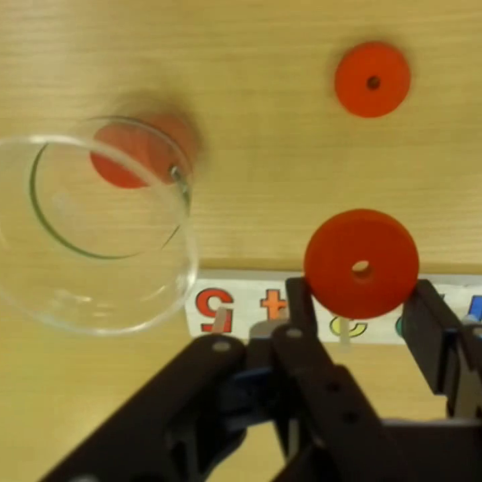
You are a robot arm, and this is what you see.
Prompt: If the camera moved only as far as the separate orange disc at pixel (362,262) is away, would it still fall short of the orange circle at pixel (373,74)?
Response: Yes.

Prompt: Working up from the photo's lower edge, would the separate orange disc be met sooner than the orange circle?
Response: Yes.

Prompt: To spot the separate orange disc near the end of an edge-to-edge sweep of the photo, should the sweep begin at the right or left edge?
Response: Left.

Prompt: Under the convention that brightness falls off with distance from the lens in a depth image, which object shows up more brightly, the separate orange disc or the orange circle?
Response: The separate orange disc.

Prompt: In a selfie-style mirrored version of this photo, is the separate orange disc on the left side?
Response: Yes.

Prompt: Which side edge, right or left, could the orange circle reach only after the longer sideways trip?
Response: Left.

